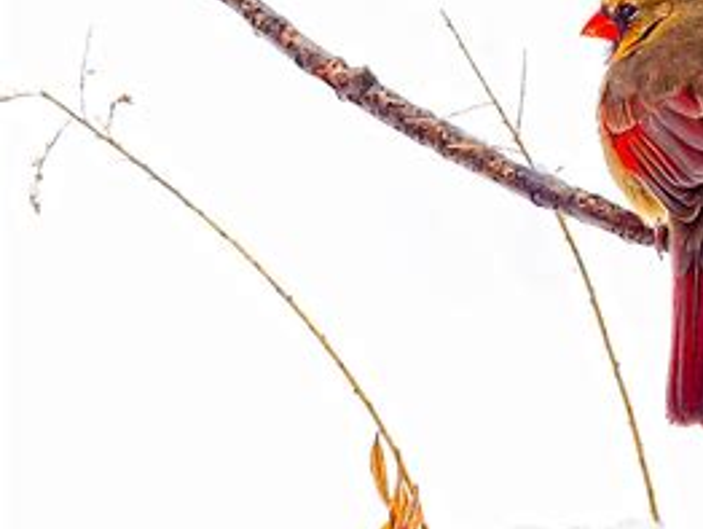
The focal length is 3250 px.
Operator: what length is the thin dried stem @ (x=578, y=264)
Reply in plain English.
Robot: Judging from the image, the thin dried stem @ (x=578, y=264) is about 18.4 cm long.
